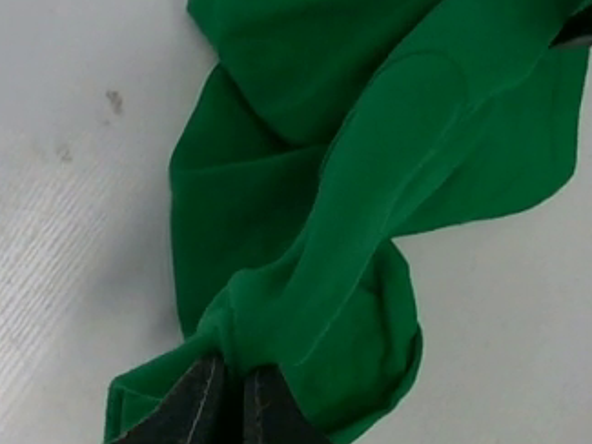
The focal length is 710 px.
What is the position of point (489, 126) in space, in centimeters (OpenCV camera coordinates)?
(10.4, -5.1, 39.4)

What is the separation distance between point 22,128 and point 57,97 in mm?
23

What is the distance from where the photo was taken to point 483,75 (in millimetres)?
277

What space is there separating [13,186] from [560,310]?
0.323 metres

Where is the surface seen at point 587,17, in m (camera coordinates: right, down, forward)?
(0.113, -0.079, 0.288)

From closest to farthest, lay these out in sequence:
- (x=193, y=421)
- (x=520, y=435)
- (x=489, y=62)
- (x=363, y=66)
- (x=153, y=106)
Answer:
1. (x=193, y=421)
2. (x=489, y=62)
3. (x=363, y=66)
4. (x=153, y=106)
5. (x=520, y=435)

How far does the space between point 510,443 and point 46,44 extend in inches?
13.66

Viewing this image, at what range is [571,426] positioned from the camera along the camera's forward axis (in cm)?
44.0

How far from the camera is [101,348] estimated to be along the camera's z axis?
36.3 centimetres

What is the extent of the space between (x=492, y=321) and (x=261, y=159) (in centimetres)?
17.6

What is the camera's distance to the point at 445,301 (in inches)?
16.45

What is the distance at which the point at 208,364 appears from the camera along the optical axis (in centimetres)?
13.3

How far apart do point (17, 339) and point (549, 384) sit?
0.312 m

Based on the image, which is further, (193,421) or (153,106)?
(153,106)

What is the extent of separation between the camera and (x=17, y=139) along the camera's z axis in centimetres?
35.5

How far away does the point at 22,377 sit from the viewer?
35.1 centimetres

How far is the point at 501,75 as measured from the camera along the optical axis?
0.933 ft

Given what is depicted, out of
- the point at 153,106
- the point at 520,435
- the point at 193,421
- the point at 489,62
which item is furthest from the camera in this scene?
the point at 520,435

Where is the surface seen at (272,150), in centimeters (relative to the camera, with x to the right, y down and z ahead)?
(-1.2, -3.6, 36.5)

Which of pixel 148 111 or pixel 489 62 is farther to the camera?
pixel 148 111

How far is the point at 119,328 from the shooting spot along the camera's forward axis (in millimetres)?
366

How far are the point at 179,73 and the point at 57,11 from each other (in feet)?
0.221
